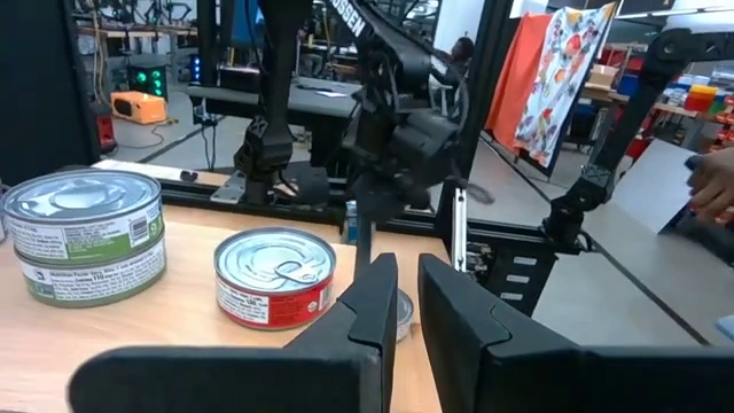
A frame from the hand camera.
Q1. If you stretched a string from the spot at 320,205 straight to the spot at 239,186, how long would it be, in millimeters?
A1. Roughly 182 millimetres.

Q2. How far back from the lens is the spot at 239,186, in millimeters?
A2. Around 783 millimetres.

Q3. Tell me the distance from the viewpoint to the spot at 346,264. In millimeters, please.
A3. 351 millimetres.

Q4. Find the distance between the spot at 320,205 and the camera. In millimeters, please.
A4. Depth: 756 millimetres.

